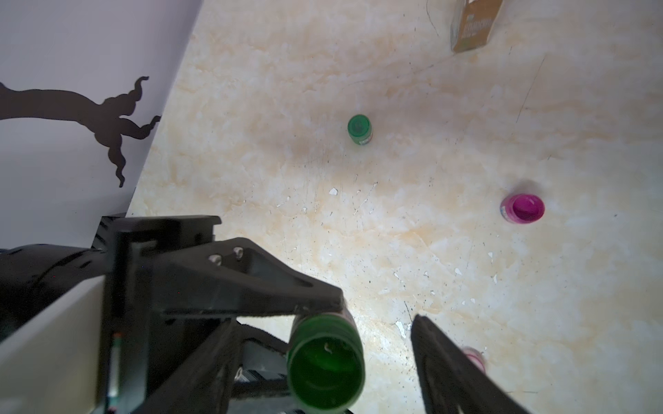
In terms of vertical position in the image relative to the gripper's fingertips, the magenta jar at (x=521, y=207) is further up.
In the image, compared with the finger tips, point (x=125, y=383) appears lower.
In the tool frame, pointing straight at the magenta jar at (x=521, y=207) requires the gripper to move down.
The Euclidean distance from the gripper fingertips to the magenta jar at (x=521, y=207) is 29 cm.
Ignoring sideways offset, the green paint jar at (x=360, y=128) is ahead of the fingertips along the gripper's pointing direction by 28 cm.
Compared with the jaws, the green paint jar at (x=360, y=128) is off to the right.
